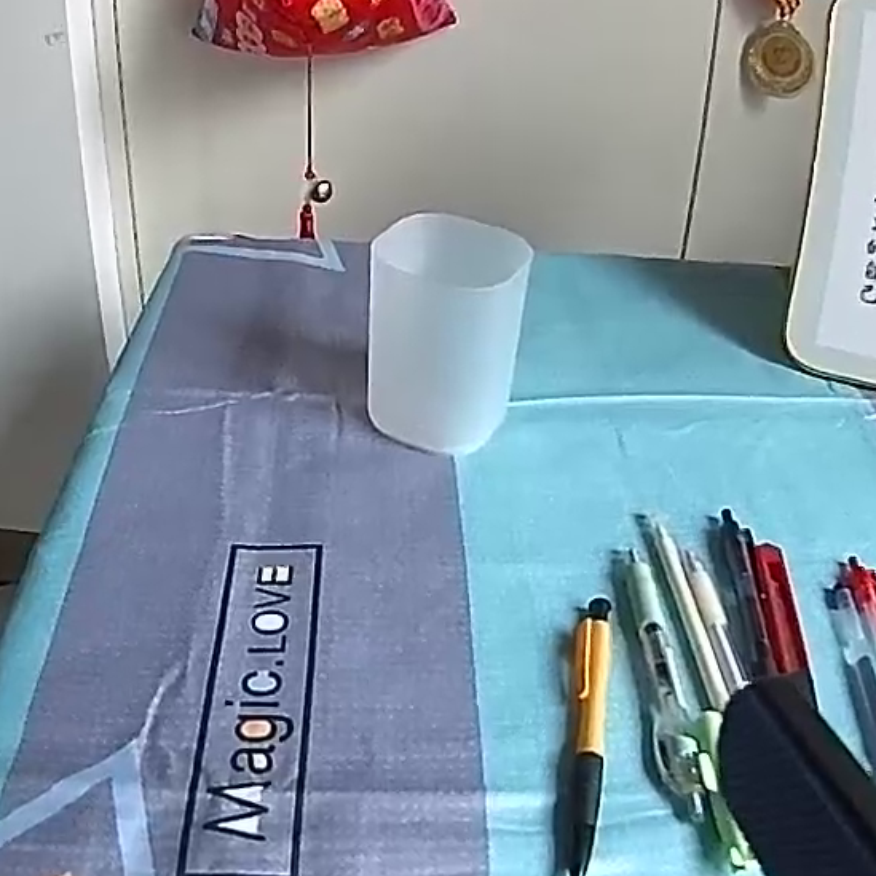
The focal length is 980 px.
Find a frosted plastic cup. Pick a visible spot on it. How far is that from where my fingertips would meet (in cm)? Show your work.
Where the fingertips would meet: pixel (320, 662), depth ≈ 13.1 cm
Frosted plastic cup: pixel (461, 319), depth ≈ 43.3 cm
Forward = object depth - fingertip depth = 43.3 - 13.1 = 30.2 cm
Right of the fingertips ≈ 6.3 cm
Down from the fingertips ≈ -7.4 cm
Straight-line distance = sqrt(forward^2 + right^2 + down^2) = sqrt(30.2^2 + 6.3^2 + (-7.4)^2) = 31.7 cm
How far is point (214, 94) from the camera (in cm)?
83.2
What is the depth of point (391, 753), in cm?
33.1
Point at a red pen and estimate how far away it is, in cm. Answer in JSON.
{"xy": [870, 600], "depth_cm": 37.6}
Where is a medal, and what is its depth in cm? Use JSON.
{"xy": [781, 59], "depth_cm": 74.2}
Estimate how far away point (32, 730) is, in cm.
33.5
